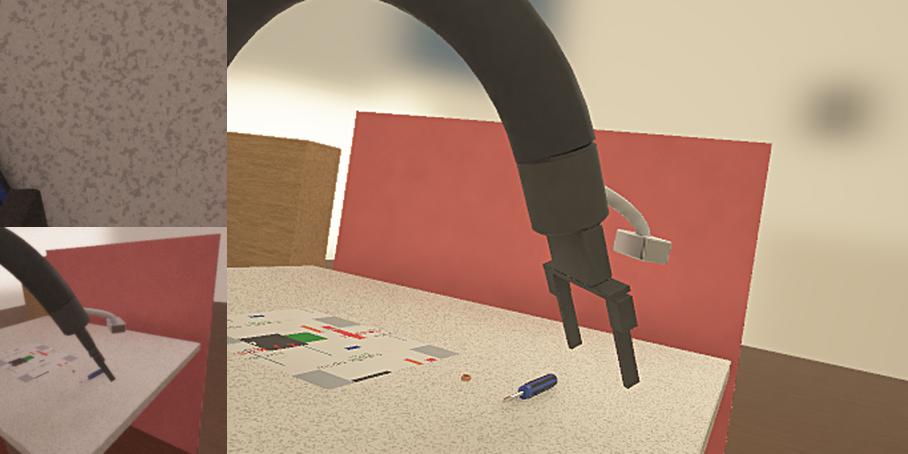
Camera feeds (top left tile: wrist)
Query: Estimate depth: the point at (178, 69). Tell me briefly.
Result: 0.165 m.
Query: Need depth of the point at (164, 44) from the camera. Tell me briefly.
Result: 0.165 m.
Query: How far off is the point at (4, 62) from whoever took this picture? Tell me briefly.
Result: Maybe 0.182 m.
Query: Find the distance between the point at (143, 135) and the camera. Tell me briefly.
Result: Roughly 0.169 m from the viewpoint.
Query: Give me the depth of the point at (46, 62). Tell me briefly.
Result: 0.177 m.
